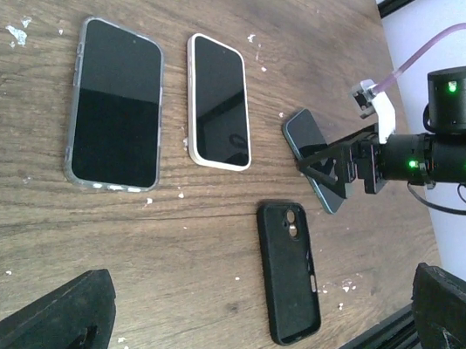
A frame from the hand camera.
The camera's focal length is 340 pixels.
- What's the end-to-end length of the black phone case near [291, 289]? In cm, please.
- 15 cm.
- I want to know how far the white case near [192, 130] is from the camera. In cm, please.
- 34 cm.
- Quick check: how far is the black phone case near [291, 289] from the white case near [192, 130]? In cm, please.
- 21 cm.
